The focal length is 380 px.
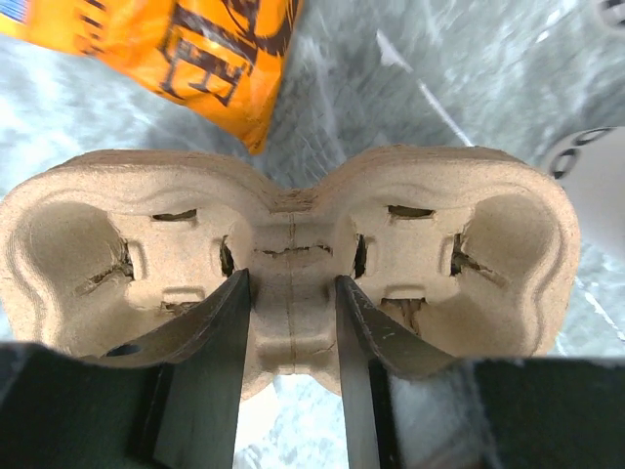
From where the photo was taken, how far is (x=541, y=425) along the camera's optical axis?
0.100 feet

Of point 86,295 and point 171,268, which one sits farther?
point 171,268

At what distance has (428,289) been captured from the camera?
0.189m

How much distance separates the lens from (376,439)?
0.210ft

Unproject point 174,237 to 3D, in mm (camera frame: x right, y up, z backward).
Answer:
(-62, 0, -174)

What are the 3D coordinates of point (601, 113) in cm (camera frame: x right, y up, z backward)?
(18.1, 7.7, -23.7)

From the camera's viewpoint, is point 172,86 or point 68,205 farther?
point 172,86

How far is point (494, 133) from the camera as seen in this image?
0.775 ft

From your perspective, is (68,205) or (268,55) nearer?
(68,205)

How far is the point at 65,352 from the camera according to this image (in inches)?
6.02

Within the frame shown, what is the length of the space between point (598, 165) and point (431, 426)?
0.701ft

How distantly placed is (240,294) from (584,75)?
0.245 metres

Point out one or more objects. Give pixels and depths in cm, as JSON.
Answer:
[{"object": "pulp carrier", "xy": [292, 219], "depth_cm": 13.5}]

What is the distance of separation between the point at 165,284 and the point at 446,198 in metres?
0.132

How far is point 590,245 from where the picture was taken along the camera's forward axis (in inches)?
10.53

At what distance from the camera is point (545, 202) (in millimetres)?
134

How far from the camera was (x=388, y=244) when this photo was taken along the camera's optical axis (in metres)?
0.180

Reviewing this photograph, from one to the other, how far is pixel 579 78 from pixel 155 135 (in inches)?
10.09
